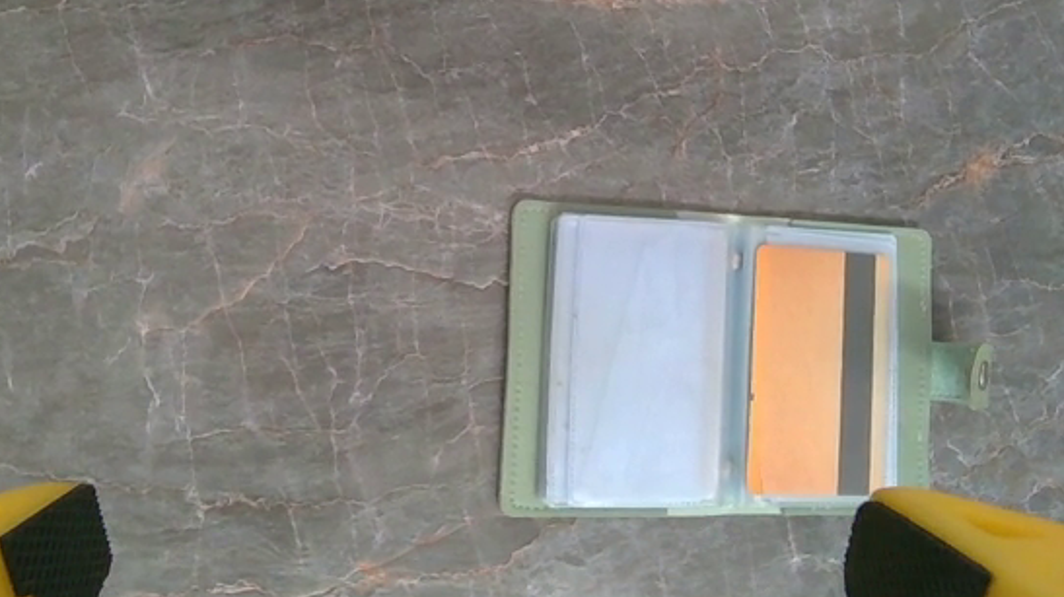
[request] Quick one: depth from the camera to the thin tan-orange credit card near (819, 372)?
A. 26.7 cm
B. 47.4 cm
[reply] A
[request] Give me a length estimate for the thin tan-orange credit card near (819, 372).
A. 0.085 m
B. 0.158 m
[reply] A
